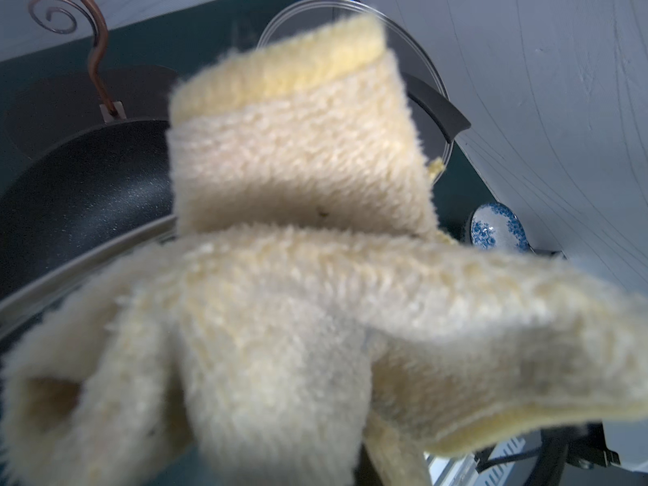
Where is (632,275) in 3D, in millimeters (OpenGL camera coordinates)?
(540, -53, -504)

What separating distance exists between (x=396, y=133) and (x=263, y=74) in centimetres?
3.1

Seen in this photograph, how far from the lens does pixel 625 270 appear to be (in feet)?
1.661

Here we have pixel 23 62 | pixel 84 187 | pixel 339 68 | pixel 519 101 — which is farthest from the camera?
pixel 519 101

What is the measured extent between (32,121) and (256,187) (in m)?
0.446

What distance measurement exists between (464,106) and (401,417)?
1.986 ft

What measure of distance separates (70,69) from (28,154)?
123mm

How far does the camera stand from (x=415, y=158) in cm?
6.5

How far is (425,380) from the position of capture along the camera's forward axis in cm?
6.7

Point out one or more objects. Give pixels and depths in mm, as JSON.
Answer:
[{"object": "black pan", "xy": [73, 210], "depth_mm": 279}]

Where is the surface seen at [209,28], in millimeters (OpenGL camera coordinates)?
(-182, 319, -415)

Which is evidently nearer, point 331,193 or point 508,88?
point 331,193

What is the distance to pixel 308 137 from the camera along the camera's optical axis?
0.186 feet

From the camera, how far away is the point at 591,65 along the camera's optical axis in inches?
15.27

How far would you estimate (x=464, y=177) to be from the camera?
1.717 feet

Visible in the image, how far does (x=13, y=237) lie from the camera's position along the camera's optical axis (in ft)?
0.764

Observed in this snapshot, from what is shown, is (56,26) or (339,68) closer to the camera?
(339,68)

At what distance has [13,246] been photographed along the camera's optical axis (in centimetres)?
23.3
